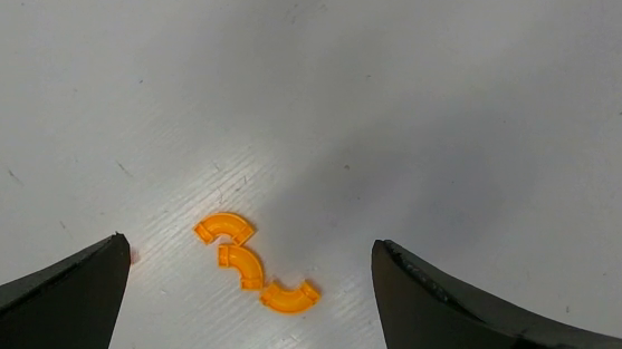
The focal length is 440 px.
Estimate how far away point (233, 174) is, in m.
0.312
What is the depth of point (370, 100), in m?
0.301
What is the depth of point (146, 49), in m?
0.315
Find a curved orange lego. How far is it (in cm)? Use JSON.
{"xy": [235, 257], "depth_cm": 31.0}
